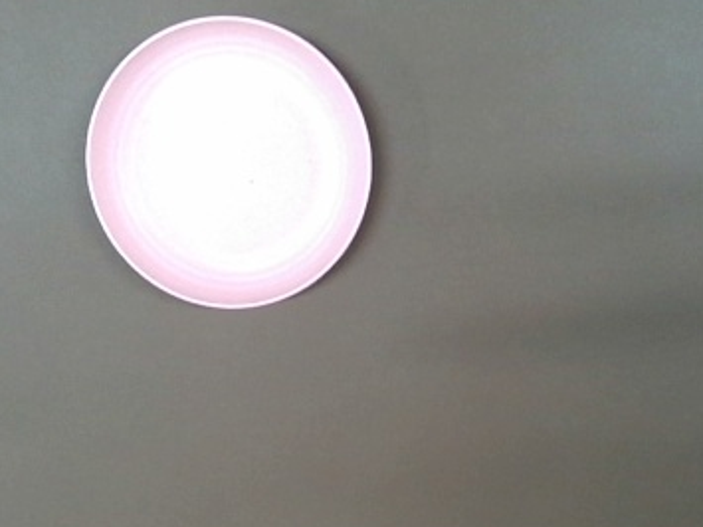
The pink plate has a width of 199 millimeters.
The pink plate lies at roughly 546 millimeters from the camera.
